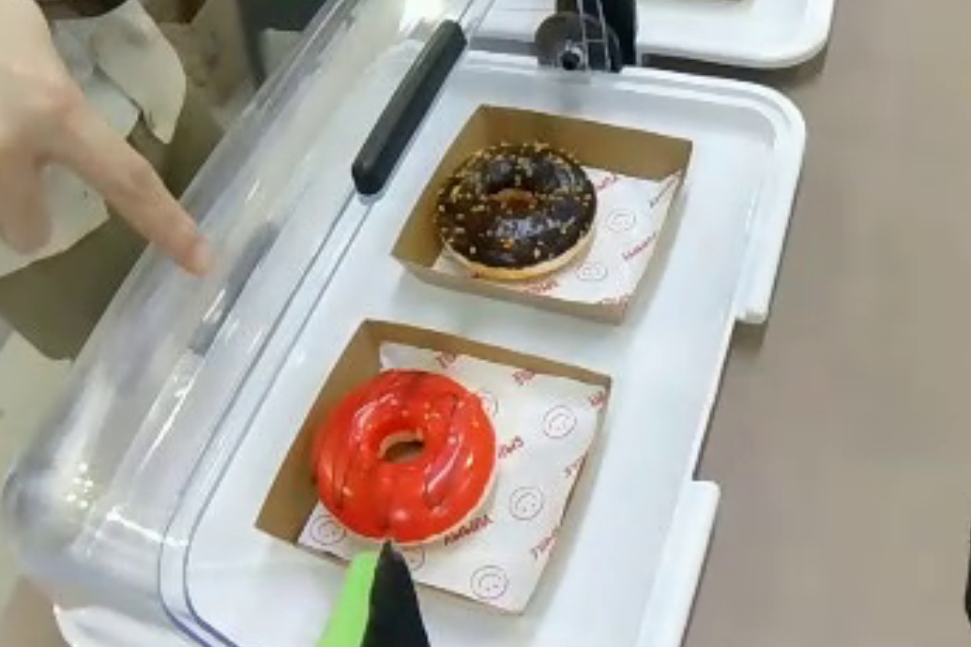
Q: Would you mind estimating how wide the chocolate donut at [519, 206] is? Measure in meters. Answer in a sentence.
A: The width of the chocolate donut at [519, 206] is 0.090 meters.
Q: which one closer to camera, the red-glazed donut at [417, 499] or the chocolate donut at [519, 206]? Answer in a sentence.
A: In the comparison between the red-glazed donut at [417, 499] and the chocolate donut at [519, 206], the closer to the camera is the red-glazed donut.
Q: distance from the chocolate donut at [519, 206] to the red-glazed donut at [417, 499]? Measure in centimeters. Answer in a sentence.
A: The chocolate donut at [519, 206] and the red-glazed donut at [417, 499] sit about 18.8 centimeters from each other.
